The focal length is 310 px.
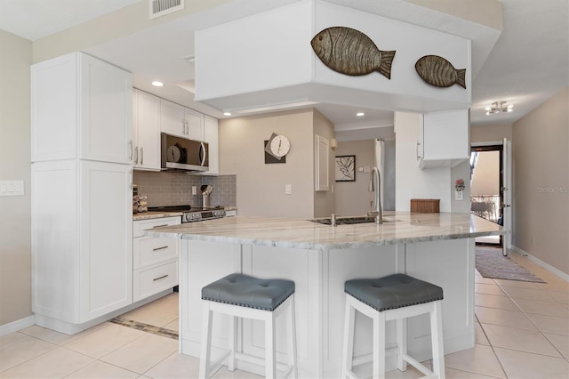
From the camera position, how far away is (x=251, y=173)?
434 cm

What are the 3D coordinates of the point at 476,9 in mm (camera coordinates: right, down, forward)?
(1229, -1155, 1957)

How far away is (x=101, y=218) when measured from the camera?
2543 mm

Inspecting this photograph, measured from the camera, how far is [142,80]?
3.01 m

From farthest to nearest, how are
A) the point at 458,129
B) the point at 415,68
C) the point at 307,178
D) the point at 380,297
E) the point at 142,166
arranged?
the point at 307,178
the point at 142,166
the point at 458,129
the point at 415,68
the point at 380,297

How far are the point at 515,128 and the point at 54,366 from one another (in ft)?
23.2

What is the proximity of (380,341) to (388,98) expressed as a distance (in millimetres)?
1499

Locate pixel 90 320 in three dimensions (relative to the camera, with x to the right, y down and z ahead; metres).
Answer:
(-1.59, 1.07, 2.49)

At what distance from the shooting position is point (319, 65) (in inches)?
70.1

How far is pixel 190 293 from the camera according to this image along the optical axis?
2094mm

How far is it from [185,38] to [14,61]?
154 cm

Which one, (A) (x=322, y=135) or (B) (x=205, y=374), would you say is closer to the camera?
(B) (x=205, y=374)

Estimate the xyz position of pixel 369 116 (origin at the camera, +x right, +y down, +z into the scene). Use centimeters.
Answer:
(128, -110, 459)

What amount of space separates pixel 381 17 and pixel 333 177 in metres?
3.29

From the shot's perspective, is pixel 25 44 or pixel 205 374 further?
pixel 25 44

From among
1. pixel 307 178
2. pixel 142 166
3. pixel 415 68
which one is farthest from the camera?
pixel 307 178

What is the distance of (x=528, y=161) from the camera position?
193 inches

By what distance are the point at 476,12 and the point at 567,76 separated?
2381mm

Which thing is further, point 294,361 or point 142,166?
point 142,166

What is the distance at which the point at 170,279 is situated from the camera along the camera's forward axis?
332cm

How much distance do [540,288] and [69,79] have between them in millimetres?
5218

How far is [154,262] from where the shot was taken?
3080 mm

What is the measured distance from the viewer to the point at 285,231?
1.67m
